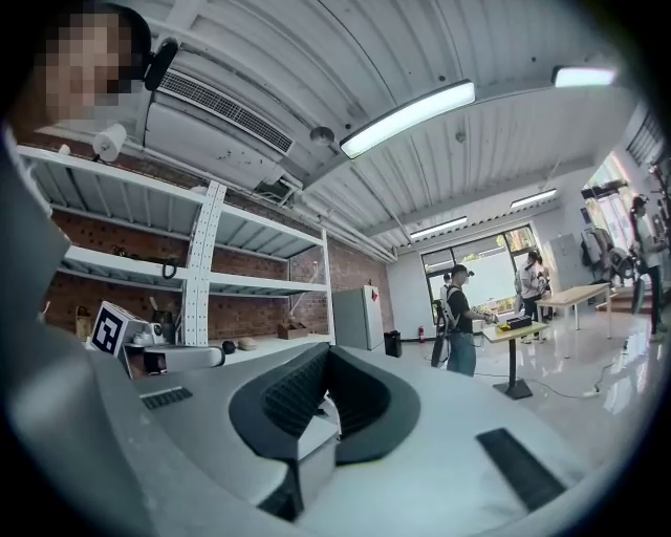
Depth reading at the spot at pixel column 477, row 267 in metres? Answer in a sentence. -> The spot at pixel column 477, row 267 is at a depth of 3.44 m.
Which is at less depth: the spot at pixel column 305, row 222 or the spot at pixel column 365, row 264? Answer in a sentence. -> Out of the spot at pixel column 305, row 222 and the spot at pixel column 365, row 264, closest to the camera is the spot at pixel column 305, row 222.
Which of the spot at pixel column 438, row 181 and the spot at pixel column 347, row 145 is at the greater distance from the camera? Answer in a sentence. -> Of the pair the spot at pixel column 438, row 181 and the spot at pixel column 347, row 145, the one farther out is the spot at pixel column 438, row 181.
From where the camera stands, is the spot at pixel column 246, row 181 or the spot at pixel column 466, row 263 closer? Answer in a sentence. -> In the comparison between the spot at pixel column 246, row 181 and the spot at pixel column 466, row 263, the closer to the camera is the spot at pixel column 246, row 181.
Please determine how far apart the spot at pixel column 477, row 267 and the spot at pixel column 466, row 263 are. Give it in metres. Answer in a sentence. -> distance from the spot at pixel column 477, row 267 to the spot at pixel column 466, row 263 is roughly 0.34 m
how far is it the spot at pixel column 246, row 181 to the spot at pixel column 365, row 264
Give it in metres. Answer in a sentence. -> A straight line from the spot at pixel column 246, row 181 to the spot at pixel column 365, row 264 would be 2.92 m long.
